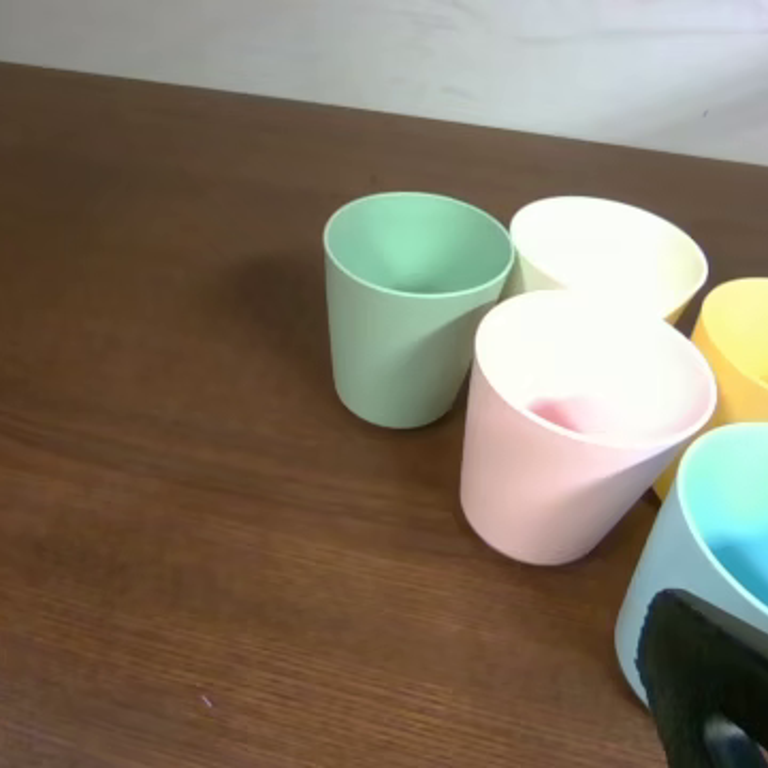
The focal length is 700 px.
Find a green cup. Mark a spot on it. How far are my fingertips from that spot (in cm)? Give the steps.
Where the fingertips would meet: at (311, 631), depth: about 9.5 cm
Green cup: at (417, 248), depth: about 31.2 cm
Forward = object depth - fingertip depth = 31.2 - 9.5 = 21.7 cm
Right of the fingertips: about 4.5 cm
Down from the fingertips: about -9.6 cm
Straight-line distance = sqrt(forward^2 + right^2 + down^2) = sqrt(21.7^2 + 4.5^2 + (-9.6)^2) = 24.2 cm
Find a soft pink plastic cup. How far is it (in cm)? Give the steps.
Position in the image: (594, 393)
Edge pixels: (465, 515), (643, 316)
Apparent size = sqrt((643 - 465)^2 + (515 - 316)^2) = 267 px
Physical size: about 9.8 cm
Distance = focal length * physical size / apparent size = 700 * 9.8 / 267 = 25.7 cm
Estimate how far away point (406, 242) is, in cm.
31.0
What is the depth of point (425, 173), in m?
0.503
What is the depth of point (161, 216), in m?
0.442
